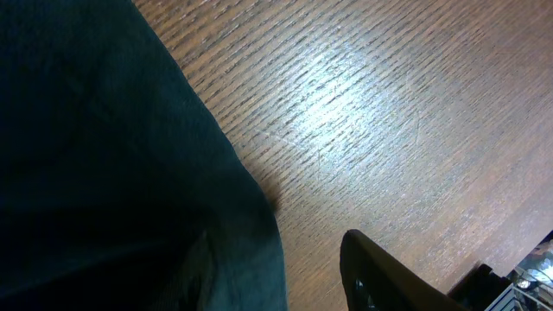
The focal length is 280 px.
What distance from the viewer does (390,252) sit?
0.15 metres

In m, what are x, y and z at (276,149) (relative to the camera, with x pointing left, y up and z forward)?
(-0.001, 0.002, 0.096)

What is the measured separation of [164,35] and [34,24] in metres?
0.03

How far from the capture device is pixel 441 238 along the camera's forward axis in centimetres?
17.1

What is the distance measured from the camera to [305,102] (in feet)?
0.31

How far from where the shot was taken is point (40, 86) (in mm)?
62

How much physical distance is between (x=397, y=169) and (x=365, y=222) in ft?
0.09

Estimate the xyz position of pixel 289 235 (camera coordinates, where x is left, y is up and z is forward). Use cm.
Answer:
(-0.6, -3.3, 11.4)

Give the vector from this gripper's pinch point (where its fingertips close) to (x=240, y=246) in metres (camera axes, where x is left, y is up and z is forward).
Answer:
(0.012, 0.001, 0.009)

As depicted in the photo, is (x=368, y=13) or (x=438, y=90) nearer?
(x=368, y=13)

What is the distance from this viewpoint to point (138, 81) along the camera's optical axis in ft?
0.23

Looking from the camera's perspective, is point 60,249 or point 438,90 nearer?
point 60,249

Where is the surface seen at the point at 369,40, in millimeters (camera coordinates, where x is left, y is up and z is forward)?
(-33, 39, 95)

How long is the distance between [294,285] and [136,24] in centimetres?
11.7

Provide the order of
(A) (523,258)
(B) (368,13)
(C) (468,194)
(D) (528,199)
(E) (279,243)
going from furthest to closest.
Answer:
(A) (523,258)
(D) (528,199)
(C) (468,194)
(E) (279,243)
(B) (368,13)

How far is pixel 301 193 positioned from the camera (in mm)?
108

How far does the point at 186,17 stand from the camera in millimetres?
70

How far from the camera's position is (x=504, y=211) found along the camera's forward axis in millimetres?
196

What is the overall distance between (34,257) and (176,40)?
0.228ft

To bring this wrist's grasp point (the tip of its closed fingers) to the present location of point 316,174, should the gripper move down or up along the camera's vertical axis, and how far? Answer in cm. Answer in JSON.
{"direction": "up", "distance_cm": 2.7}

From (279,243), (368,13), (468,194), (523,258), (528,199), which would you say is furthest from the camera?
(523,258)

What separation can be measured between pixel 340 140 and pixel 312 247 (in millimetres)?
50

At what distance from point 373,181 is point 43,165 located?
11.5 cm

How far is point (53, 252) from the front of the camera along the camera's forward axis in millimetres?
76

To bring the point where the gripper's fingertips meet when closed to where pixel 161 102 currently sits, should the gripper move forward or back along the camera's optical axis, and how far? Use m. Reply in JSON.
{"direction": "back", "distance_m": 0.020}

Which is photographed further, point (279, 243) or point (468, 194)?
point (468, 194)

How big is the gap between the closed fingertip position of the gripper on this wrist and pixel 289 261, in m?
0.03
